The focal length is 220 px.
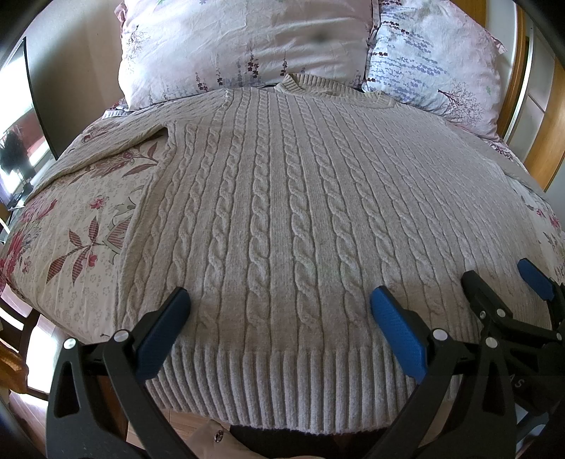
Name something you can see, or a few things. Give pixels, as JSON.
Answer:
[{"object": "pink floral pillow", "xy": [240, 42]}, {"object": "button", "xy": [217, 437]}, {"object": "floral bedspread", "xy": [81, 226]}, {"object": "grey cable-knit sweater", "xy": [283, 219]}, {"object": "pale blue-printed pillow", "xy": [434, 60]}]

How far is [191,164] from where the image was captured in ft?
0.60

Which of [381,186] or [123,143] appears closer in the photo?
[381,186]

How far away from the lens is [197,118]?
0.25 m

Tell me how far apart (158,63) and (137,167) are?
0.839ft

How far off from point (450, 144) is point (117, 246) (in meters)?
0.43

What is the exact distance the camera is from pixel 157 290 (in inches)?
4.28

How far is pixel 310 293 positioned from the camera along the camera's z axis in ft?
0.36

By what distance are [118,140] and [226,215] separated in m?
0.29

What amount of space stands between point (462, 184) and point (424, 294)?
6.52 inches

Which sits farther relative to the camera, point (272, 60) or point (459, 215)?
point (272, 60)

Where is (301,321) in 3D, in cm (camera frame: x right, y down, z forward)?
(1.0, 4.5, 10.2)

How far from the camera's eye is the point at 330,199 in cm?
15.3

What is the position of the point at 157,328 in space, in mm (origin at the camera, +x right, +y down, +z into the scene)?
(-50, 40, 71)

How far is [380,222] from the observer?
0.14m

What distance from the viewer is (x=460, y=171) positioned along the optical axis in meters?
0.20

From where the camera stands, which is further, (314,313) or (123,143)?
(123,143)

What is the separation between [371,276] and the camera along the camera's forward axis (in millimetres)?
116
